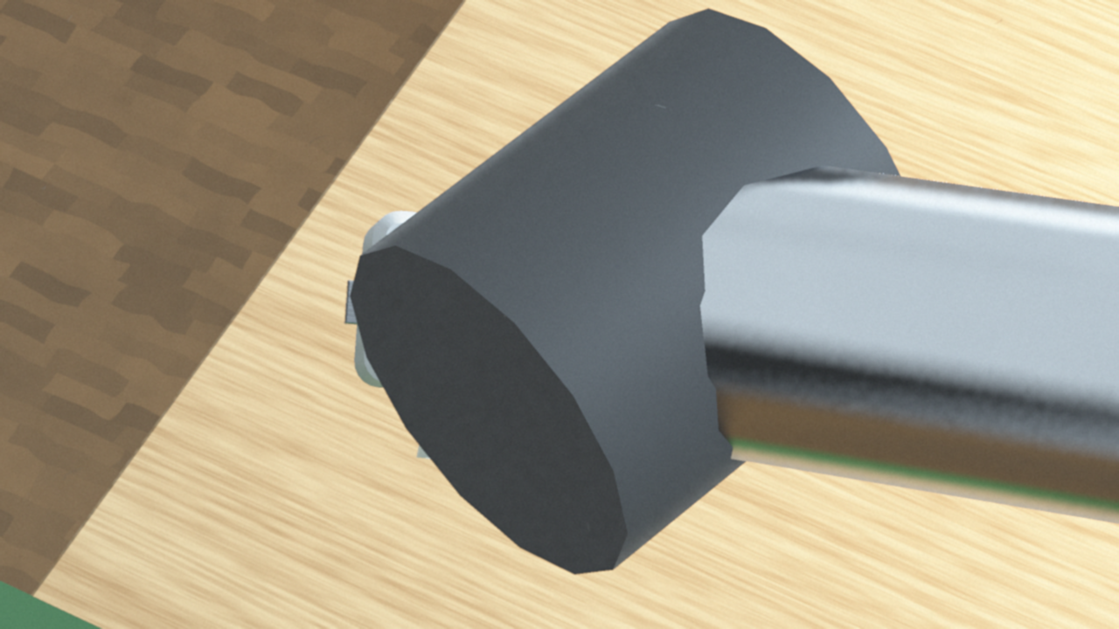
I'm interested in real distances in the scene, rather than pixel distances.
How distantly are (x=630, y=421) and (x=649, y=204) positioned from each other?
5.7 cm

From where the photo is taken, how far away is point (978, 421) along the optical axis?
1.209 metres

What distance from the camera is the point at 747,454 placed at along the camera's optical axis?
1.261 metres

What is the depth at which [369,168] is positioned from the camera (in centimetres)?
206.4

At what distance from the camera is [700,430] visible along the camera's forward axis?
49.05 inches

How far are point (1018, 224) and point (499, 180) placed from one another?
0.137 m

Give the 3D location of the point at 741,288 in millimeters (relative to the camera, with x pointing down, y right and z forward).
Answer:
(-7, 46, 1234)

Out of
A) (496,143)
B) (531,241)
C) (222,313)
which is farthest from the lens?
(222,313)

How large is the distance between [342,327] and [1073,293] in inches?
33.23

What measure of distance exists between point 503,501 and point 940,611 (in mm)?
659

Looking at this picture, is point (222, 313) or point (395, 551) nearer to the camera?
point (395, 551)

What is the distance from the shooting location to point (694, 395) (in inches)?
48.78

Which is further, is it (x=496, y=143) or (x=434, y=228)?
(x=496, y=143)

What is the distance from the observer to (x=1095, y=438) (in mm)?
1195

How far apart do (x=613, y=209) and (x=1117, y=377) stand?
14.0 cm

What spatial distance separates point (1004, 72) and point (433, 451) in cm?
82.6

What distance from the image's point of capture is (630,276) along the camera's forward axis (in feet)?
4.046

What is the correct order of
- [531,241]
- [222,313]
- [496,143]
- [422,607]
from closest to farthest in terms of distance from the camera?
[531,241], [422,607], [496,143], [222,313]

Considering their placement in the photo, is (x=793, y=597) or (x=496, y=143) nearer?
(x=793, y=597)

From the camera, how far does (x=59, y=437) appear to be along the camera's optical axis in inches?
112.83

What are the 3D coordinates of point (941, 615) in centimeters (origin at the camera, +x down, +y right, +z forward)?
(12.0, 15.2, 192.5)

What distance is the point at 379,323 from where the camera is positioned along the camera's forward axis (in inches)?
50.59

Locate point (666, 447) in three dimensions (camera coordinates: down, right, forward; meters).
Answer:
(0.034, 0.027, 1.239)
